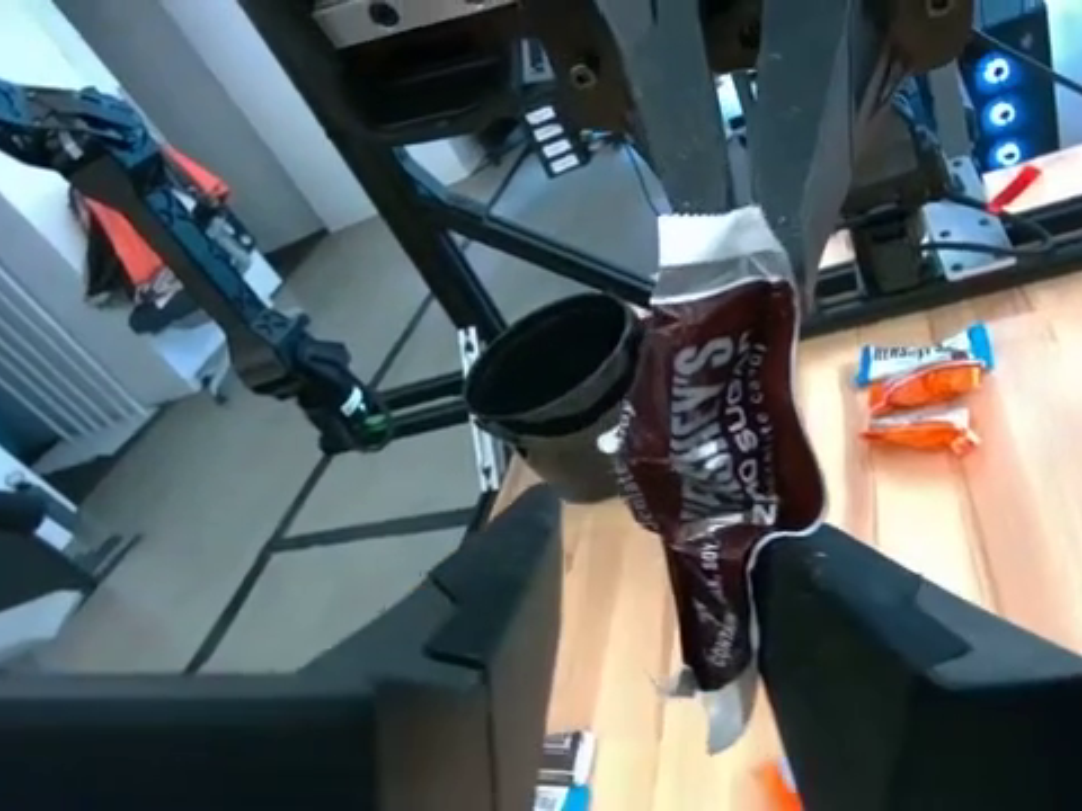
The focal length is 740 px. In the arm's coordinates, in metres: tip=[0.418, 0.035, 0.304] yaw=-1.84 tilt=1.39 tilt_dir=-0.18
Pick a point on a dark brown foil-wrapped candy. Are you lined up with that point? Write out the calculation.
Dark brown foil-wrapped candy: at (726, 460)
Where the gripper would land if it went straight down: (667, 524)
Gap right in the picture ≈ 0.012 m
Gap up in the picture ≈ -0.006 m, ignoring height (the point only appears above the landing spot because of the viewpoint)
Picture right, in the arm's axes = (cos(yaw), sin(yaw)) = (cos(-1.84), sin(-1.84)) = (-0.266, -0.964)
Picture up, in the arm's axes = (-sin(yaw), cos(yaw)) = (0.964, -0.266)
Move = gap right × picture right + gap up × picture up = 0.012 × (-0.266, -0.964) + (-0.006) × (0.964, -0.266) = (-0.009, -0.010) m
New position = tip + move = (0.418, 0.035) + (-0.009, -0.010) = (0.409, 0.025) m
Length of the move = √((-0.009)² + (-0.010)²) = 0.013 m
Lined up (within 0.02 m)? 0.013 < 0.02, so yes
